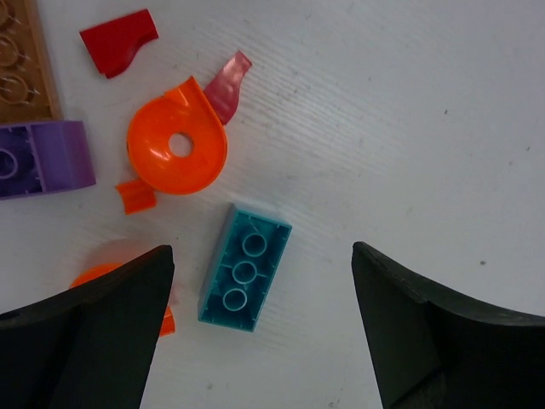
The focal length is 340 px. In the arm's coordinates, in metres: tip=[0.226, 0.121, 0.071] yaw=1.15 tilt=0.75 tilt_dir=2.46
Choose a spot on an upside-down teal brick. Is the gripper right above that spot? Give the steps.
Upside-down teal brick: pixel (244, 267)
Where the gripper would land: (251, 235)
Error right in the picture ≈ -0.003 m
Error up in the picture ≈ -0.021 m
Picture right, in the arm's axes = (cos(yaw), sin(yaw)) = (cos(1.15), sin(1.15)) = (0.408, 0.913)
Picture up, in the arm's axes = (-sin(yaw), cos(yaw)) = (-0.913, 0.408)
Move = error right × picture right + error up × picture up = -0.003 × (0.408, 0.913) + (-0.021) × (-0.913, 0.408) = (0.018, -0.011) m
Goal = tip + move = (0.226, 0.121) + (0.018, -0.011) = (0.244, 0.110) m
Length of the move = √(0.018² + (-0.011)²) = 0.021 m
Lined up (within 0.02 m)? 0.021 ≥ 0.02, so no
